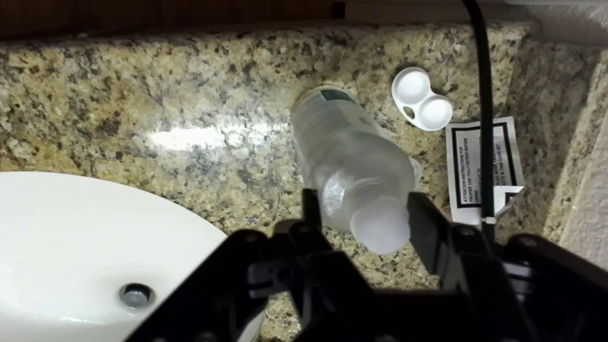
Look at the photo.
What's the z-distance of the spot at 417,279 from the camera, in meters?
Measured from the camera, the spot at 417,279 is 0.394 m away.

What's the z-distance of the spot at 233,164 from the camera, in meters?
Measured from the camera, the spot at 233,164 is 0.310 m away.

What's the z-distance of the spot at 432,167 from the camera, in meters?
Measured from the camera, the spot at 432,167 is 0.329 m away.

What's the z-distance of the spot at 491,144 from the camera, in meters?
Measured from the camera, the spot at 491,144 is 0.254 m away.

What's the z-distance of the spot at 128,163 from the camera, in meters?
Measured from the camera, the spot at 128,163 is 0.300 m away.

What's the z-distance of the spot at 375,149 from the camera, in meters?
Measured from the camera, the spot at 375,149 is 0.183 m away.

